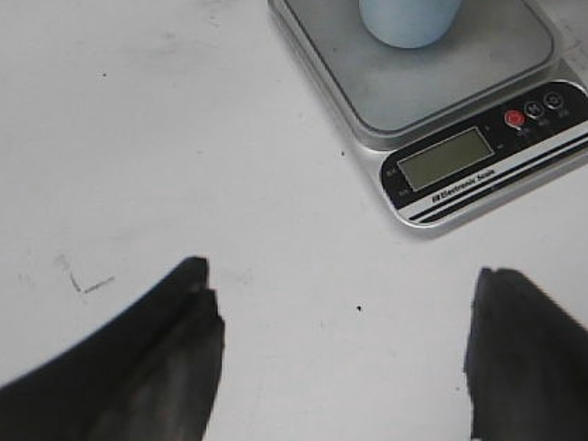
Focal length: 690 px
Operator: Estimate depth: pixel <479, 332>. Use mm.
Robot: About 117mm.
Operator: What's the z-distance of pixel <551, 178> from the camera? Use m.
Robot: 0.404m or so.
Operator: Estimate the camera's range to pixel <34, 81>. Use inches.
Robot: The depth is 18.0in.
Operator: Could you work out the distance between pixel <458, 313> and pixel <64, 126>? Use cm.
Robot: ~26.3cm
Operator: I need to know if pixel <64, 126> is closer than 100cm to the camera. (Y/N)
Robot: Y
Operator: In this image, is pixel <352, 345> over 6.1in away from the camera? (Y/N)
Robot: Y
